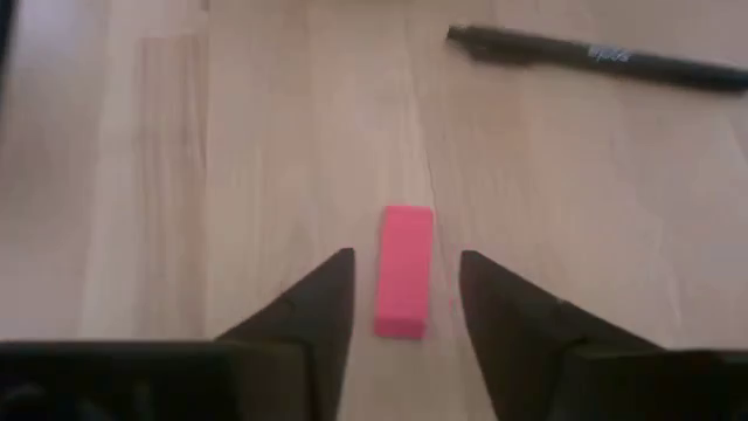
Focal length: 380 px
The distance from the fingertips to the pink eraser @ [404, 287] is 1.3 inches.
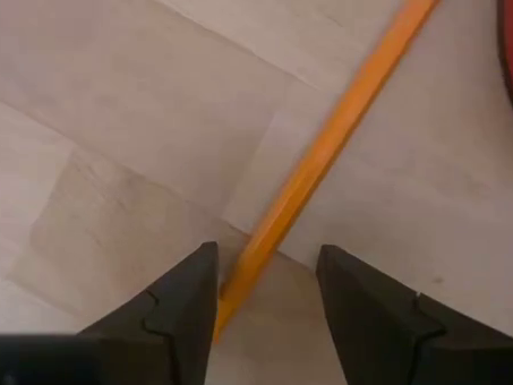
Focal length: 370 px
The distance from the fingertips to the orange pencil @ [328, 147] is 1.5 inches.
